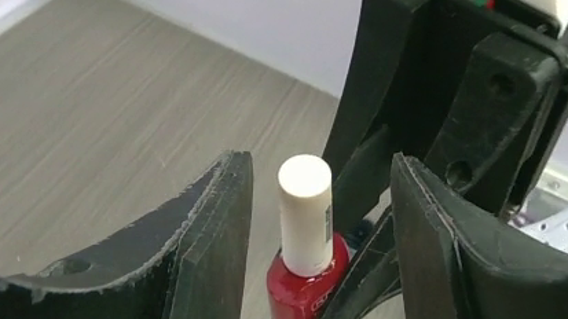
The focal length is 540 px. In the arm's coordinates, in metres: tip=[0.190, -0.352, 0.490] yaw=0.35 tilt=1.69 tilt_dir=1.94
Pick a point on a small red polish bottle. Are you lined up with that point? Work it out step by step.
Small red polish bottle: at (310, 264)
Where the gripper would land if lowered vertically: (319, 172)
Gap right in the picture: about 0.004 m
Gap up in the picture: about -0.007 m
Picture right, in the arm's axes = (cos(yaw), sin(yaw)) = (cos(0.35), sin(0.35)) = (0.939, 0.343)
Picture up, in the arm's axes = (-sin(yaw), cos(yaw)) = (-0.343, 0.939)
Move = gap right * picture right + gap up * picture up = 0.004 * (0.939, 0.343) + (-0.007) * (-0.343, 0.939) = (0.006, -0.005) m
New position = tip + move = (0.190, -0.352) + (0.006, -0.005) = (0.196, -0.357) m
Distance to move = sqrt(0.006^2 + (-0.005)^2) = 0.008 m
Lined up (within 0.02 m)? 0.008 < 0.02, so yes
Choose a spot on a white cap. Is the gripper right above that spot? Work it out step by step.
White cap: at (303, 178)
Where the gripper would land if lowered vertically: (319, 172)
Gap right in the picture: about -0.005 m
Gap up in the picture: about -0.002 m
Picture right, in the arm's axes = (cos(yaw), sin(yaw)) = (cos(0.35), sin(0.35)) = (0.939, 0.343)
Picture up, in the arm's axes = (-sin(yaw), cos(yaw)) = (-0.343, 0.939)
Move = gap right * picture right + gap up * picture up = -0.005 * (0.939, 0.343) + (-0.002) * (-0.343, 0.939) = (-0.004, -0.004) m
New position = tip + move = (0.190, -0.352) + (-0.004, -0.004) = (0.186, -0.356) m
Distance to move = sqrt((-0.004)^2 + (-0.004)^2) = 0.006 m
Lined up (within 0.02 m)? 0.006 < 0.02, so yes
